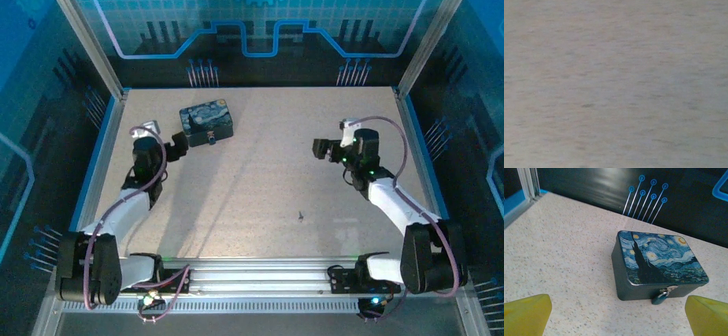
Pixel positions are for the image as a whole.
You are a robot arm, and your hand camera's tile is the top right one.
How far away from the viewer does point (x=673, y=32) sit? 12.5 inches
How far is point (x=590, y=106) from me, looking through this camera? 11.2 inches
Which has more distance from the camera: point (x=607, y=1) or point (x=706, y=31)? point (x=607, y=1)
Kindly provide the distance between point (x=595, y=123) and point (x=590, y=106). 0.8 inches
